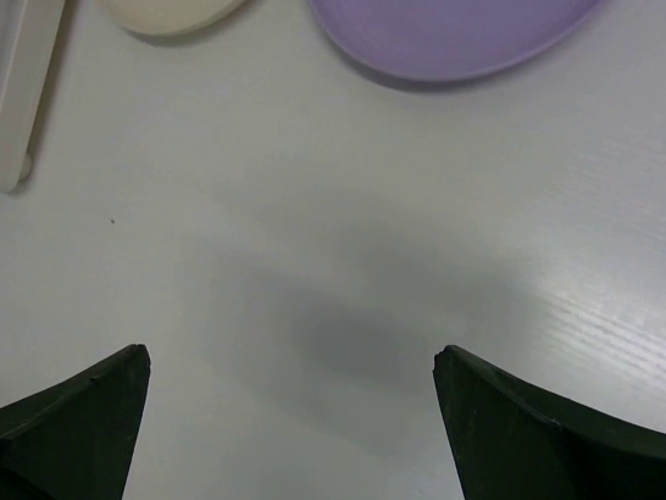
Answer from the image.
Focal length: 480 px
Do you know how far the fingertips are from the lilac plate at (410, 33)? [m] 0.24
